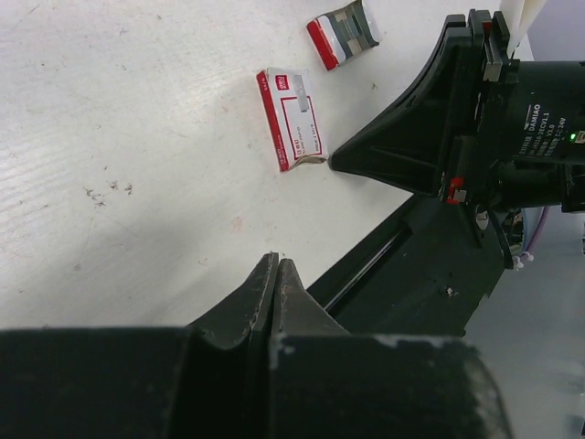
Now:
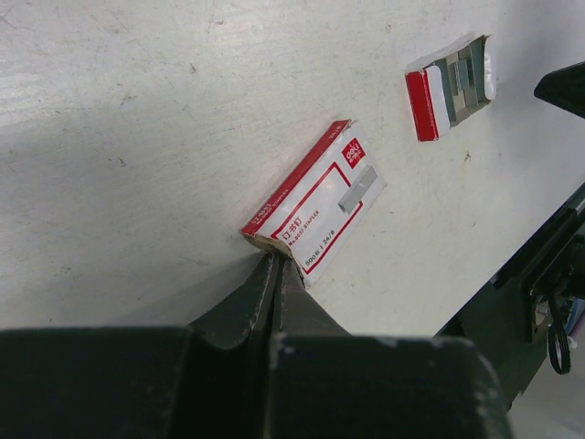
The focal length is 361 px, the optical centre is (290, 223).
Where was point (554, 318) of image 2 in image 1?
[494, 225]
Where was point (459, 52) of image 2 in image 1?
[345, 11]
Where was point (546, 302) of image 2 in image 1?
[484, 211]
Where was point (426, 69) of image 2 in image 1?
[318, 18]
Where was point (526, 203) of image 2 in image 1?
hidden
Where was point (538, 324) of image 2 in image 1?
[483, 229]
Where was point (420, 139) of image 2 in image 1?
[327, 69]
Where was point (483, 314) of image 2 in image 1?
[426, 216]
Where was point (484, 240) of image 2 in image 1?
hidden
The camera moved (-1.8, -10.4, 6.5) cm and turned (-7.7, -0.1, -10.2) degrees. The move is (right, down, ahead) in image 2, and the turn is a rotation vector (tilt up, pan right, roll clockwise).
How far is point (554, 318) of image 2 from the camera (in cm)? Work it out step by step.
In image 1: (494, 225)
Lens distortion: small
Corrected for the turn = (494, 225) rotated by (7.7, 0.1, 10.2) degrees = (496, 213)
Disparity in y = 213 − 318 = -105 px
Pixels from centre = 213 − 223 = -10 px
Depth = (focal length × move down − pixels from centre × move ahead) / disparity = (361 × (-10.4) − (-10) × 6.5) / (-105) = (-3754.4 − (-65)) / (-105) = -3689.4 / (-105) = 35.1 cm
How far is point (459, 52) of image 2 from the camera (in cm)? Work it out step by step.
In image 1: (345, 11)
Lens distortion: small
Corrected for the turn = (345, 11) rotated by (7.7, 0.1, 10.2) degrees = (396, -45)
Disparity in y = -45 − 52 = -97 px
Pixels from centre = -45 − 223 = -268 px
Depth = (focal length × move down − pixels from centre × move ahead) / disparity = (361 × (-10.4) − (-268) × 6.5) / (-97) = (-3754.4 − (-1742)) / (-97) = -2012.4 / (-97) = 20.7 cm
